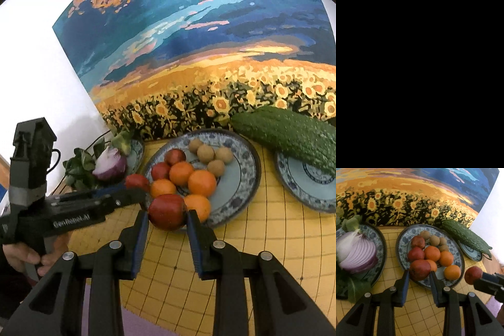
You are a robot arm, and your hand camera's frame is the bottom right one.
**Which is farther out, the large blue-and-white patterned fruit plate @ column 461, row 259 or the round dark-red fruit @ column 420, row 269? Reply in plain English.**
Farther: the large blue-and-white patterned fruit plate

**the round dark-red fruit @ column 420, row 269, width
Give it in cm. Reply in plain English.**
Roughly 3.0 centimetres.

